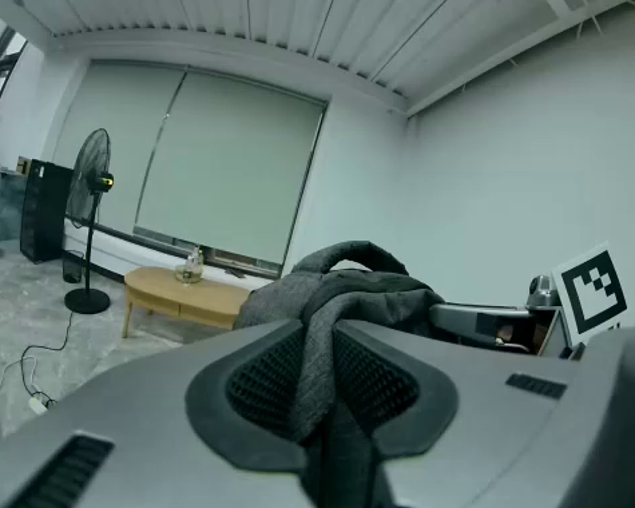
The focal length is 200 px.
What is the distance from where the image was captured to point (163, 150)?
1.975 meters

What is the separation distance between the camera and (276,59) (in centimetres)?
175.3

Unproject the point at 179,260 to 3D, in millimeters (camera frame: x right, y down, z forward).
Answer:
(-1766, 123, 2346)

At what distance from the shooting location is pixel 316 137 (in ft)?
7.880

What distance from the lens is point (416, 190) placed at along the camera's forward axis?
227.8 centimetres

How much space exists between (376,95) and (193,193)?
2.717m

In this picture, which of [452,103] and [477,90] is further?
[452,103]

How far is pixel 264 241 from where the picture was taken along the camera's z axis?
2.535 meters

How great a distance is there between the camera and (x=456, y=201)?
5.590 ft

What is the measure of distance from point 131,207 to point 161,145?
2.928 feet

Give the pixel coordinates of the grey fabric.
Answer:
(324, 397)

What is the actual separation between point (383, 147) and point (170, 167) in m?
2.801

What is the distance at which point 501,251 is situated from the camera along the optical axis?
1.230 meters

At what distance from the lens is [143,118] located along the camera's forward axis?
5.873 ft

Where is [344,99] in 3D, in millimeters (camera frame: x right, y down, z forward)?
(355, -2018, 2182)

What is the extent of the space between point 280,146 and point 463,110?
88.26 inches

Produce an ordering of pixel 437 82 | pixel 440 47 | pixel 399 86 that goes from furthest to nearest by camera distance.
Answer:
pixel 399 86 → pixel 437 82 → pixel 440 47

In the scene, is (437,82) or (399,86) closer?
(437,82)
